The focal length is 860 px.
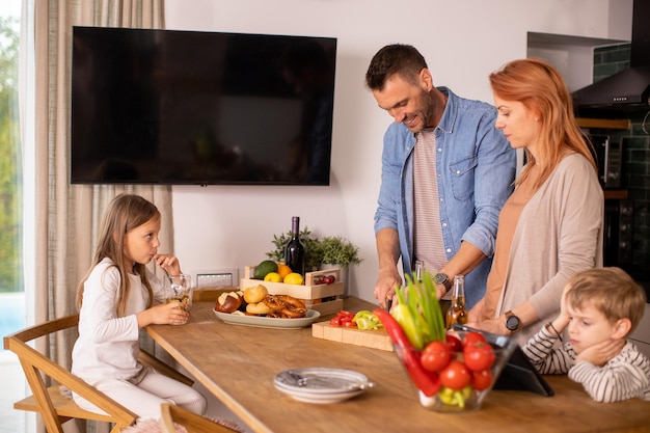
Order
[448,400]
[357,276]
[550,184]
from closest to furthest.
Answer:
[448,400], [550,184], [357,276]

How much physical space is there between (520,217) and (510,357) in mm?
498

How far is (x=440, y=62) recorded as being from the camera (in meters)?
4.29

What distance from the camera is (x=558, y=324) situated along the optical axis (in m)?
2.13

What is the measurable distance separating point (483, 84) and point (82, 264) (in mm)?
2152

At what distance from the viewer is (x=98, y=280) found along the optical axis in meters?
3.00

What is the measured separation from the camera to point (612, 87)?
4414mm

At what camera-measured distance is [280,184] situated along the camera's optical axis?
12.8 ft

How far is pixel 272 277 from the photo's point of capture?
3318 millimetres

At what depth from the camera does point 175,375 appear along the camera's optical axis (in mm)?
3438

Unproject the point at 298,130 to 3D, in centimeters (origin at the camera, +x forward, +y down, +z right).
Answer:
(391, -39, -12)

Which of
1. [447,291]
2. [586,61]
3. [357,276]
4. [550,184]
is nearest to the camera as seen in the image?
[550,184]

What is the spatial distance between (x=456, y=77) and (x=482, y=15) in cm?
35

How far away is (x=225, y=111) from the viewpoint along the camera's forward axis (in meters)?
3.78

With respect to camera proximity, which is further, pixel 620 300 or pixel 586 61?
pixel 586 61

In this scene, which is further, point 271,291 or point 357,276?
point 357,276

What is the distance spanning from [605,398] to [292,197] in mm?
2255

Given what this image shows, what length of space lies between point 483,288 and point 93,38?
1862mm

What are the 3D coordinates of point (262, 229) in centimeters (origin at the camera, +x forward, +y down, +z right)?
(398, 6, -29)

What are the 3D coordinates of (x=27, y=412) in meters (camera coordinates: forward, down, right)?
(3.74, 0.85, -1.29)

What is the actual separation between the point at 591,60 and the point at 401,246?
2278 mm

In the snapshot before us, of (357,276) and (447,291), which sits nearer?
(447,291)

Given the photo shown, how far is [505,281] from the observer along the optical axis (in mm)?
2465
